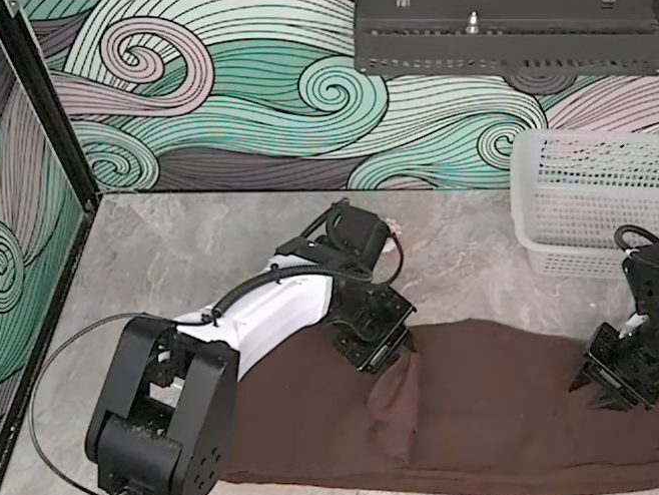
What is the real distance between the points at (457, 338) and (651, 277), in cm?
31.9
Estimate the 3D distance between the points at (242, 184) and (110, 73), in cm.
27.5
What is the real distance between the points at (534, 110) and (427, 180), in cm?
22.3
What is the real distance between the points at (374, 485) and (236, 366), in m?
0.422
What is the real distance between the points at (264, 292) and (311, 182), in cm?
64.2
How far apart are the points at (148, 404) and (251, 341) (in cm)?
9.2
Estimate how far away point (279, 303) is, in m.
0.641
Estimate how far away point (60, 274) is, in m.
1.194
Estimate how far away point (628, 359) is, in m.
0.850
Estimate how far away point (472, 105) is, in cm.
114.6
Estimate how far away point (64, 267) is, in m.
1.212
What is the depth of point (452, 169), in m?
1.250
